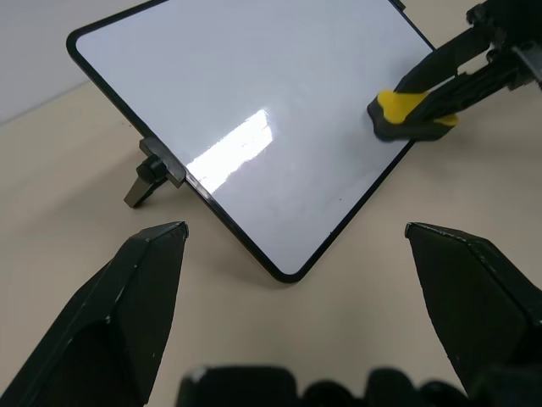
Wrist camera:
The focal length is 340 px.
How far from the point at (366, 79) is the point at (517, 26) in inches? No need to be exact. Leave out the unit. 4
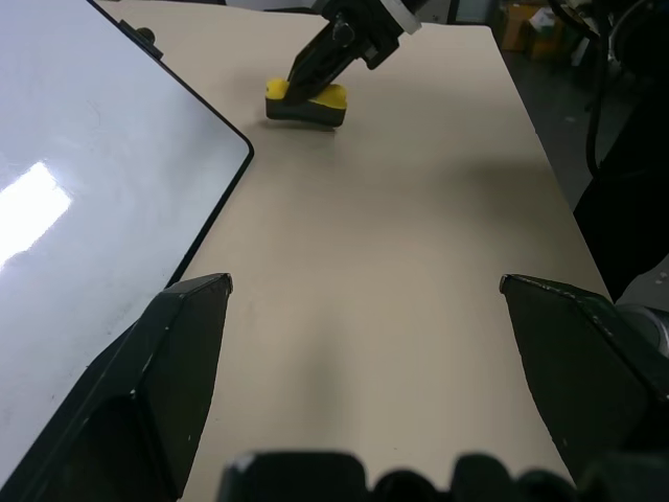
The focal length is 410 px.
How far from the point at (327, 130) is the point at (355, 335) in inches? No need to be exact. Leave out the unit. 8
